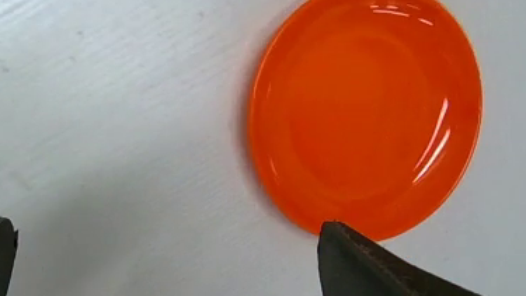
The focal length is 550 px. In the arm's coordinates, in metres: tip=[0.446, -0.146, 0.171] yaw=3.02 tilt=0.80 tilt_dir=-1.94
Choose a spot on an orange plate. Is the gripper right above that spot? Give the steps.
Orange plate: at (365, 108)
Going straight down, the gripper lands at: (103, 169)
Offset right in the image ≈ 0.154 m
Offset up in the image ≈ 0.033 m
Image right, in the arm's axes = (cos(yaw), sin(yaw)) = (cos(3.02), sin(3.02)) = (-0.993, 0.121)
Image up, in the arm's axes = (-sin(yaw), cos(yaw)) = (-0.121, -0.993)
Move = offset right · image right + offset up · image up = 0.154 · (-0.993, 0.121) + 0.033 · (-0.121, -0.993) = (-0.157, -0.014) m
New position = tip + move = (0.446, -0.146) + (-0.157, -0.014) = (0.289, -0.160) m
Distance to move = √((-0.157)² + (-0.014)²) = 0.158 m
Lined up (within 0.02 m)? 0.158 ≥ 0.02, so no
